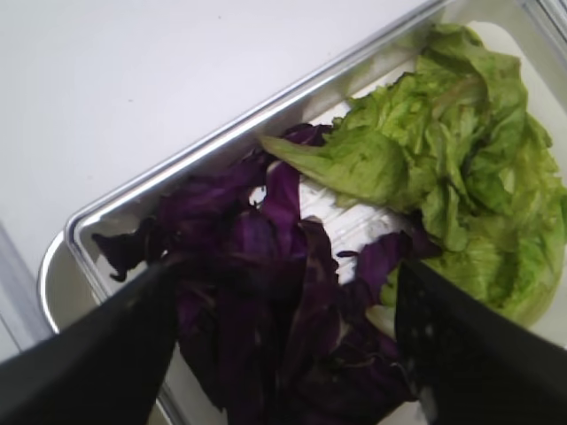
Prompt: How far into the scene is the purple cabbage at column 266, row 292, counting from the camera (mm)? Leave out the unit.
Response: 159

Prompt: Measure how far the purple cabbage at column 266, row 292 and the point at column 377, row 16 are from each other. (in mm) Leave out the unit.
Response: 143

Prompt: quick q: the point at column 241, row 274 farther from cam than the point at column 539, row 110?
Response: No

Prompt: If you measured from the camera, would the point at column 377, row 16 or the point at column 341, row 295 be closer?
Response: point at column 341, row 295

